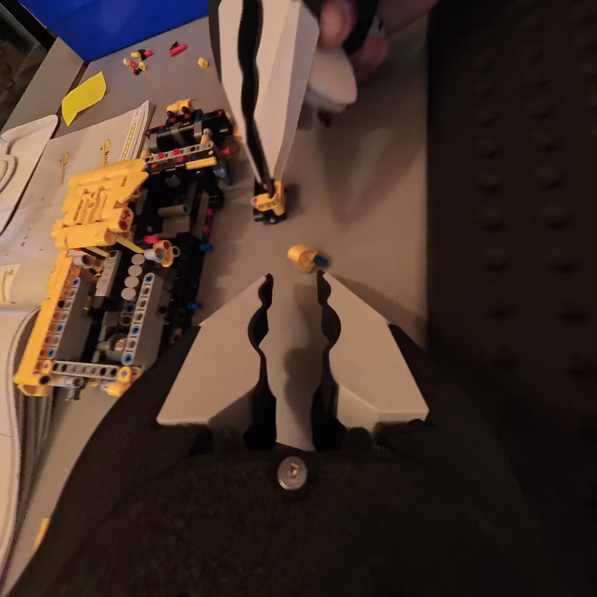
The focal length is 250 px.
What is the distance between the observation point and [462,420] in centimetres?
6.3

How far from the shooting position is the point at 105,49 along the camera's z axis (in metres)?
0.386

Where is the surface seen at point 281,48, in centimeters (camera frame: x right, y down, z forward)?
(-0.7, -10.4, 10.4)

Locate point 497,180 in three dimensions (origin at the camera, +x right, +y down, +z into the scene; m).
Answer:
(0.101, -0.060, 0.127)

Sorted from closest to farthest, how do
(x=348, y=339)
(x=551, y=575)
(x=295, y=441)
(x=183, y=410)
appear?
(x=551, y=575), (x=183, y=410), (x=348, y=339), (x=295, y=441)

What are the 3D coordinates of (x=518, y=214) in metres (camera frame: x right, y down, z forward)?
(0.105, -0.040, 0.119)

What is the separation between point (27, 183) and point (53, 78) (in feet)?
0.846

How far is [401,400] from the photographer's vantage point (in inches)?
2.67

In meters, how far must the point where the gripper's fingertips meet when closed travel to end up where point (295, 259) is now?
0.010

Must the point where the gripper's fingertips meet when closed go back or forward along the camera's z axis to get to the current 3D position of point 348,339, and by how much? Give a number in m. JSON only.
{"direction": "back", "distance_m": 0.065}

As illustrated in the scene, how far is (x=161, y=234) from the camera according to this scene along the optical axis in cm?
16.9

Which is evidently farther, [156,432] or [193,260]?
[193,260]

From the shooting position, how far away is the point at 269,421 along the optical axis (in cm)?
14.6

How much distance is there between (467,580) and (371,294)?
122 mm

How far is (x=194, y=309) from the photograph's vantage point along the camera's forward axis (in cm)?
18.8

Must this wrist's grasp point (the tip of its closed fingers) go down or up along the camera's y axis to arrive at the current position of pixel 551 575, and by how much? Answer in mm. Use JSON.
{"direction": "down", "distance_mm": 60}

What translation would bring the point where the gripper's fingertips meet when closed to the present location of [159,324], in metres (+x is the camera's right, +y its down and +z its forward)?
(-0.087, 0.031, 0.004)

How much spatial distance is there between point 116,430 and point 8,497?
0.763 feet

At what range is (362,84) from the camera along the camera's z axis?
206 millimetres

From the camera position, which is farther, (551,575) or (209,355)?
(209,355)

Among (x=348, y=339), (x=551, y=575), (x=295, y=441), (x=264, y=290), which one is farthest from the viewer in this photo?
(x=295, y=441)

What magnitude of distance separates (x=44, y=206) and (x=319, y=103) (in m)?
0.359

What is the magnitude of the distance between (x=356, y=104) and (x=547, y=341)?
206mm

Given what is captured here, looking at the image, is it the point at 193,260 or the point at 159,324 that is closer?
the point at 159,324

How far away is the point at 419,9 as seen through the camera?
166mm

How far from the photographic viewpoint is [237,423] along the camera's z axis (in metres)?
0.068

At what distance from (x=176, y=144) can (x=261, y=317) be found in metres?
0.223
